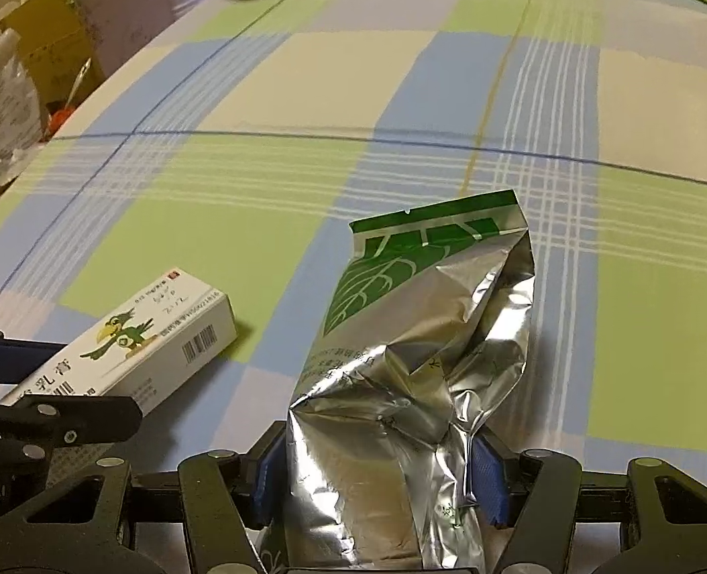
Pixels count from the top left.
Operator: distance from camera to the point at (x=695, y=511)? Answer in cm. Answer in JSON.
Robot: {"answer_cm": 6.5}
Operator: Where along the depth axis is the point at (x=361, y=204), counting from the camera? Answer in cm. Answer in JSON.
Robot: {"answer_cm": 27.6}
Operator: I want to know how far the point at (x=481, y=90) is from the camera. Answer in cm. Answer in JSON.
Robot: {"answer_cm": 33.5}
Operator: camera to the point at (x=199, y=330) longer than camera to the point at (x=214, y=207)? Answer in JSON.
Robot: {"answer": false}
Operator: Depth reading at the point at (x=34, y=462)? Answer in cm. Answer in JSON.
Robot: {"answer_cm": 11.1}
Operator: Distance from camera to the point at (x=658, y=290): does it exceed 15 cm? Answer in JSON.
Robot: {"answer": true}
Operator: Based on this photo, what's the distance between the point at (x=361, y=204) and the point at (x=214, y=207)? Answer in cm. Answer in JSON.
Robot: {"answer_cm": 9.3}
